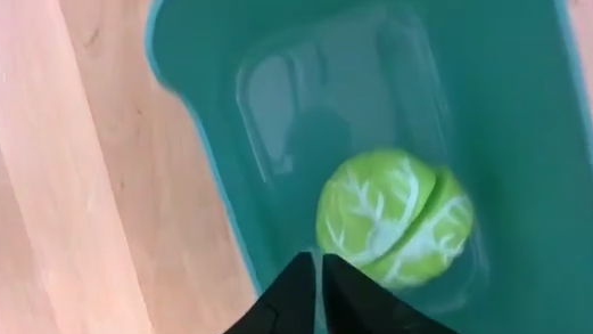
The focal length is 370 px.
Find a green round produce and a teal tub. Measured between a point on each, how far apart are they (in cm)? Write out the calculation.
Green round produce: pixel (395, 206), depth ≈ 12.3 cm
Teal tub: pixel (312, 80), depth ≈ 15.1 cm
Gap across the image ≈ 5.8 cm
Depth gap = 15.1 - 12.3 = 2.8 cm
Distance = sqrt(gap across the image^2 + depth gap^2) = sqrt(5.8^2 + 2.8^2) = 6.4 cm
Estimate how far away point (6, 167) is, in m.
0.17
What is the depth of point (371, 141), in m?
0.15
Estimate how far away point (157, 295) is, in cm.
17.3
